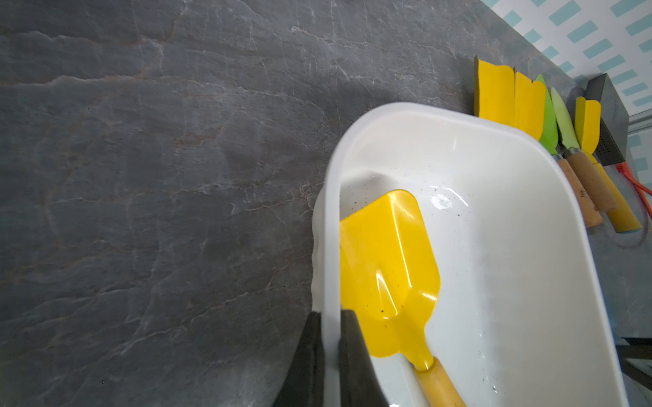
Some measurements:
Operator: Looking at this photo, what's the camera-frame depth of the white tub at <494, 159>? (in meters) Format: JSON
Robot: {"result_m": 0.154}
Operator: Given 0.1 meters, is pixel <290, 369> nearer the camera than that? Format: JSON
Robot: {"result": true}
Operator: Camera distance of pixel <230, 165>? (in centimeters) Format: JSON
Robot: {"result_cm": 13.7}
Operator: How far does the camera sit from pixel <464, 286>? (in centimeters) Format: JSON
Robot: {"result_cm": 18.2}
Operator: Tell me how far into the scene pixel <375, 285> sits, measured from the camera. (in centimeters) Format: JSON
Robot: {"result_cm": 14.3}
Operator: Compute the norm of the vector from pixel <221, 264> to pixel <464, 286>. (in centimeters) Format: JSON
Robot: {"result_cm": 17.9}
